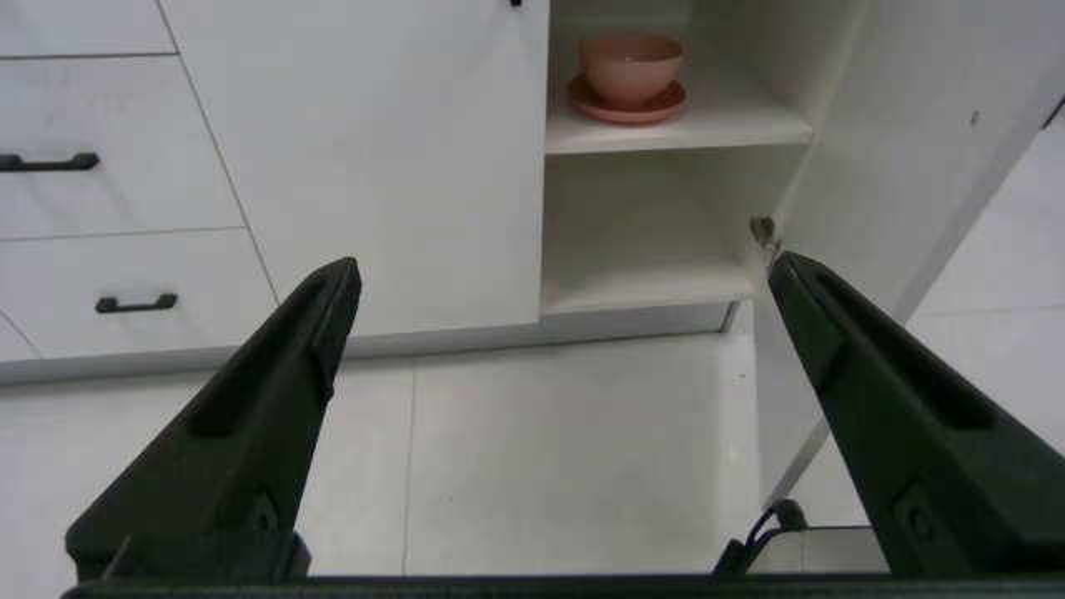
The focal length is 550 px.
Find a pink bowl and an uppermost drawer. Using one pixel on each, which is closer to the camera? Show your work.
Pink bowl: pixel (623, 82), depth ≈ 72.9 cm
Uppermost drawer: pixel (50, 27), depth ≈ 54.9 cm
Depths: 54.9 < 72.9
Closer: uppermost drawer
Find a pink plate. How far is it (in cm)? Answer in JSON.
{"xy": [663, 105], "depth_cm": 75.1}
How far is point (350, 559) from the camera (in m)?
0.710
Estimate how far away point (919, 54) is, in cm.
57.5
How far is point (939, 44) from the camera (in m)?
0.555
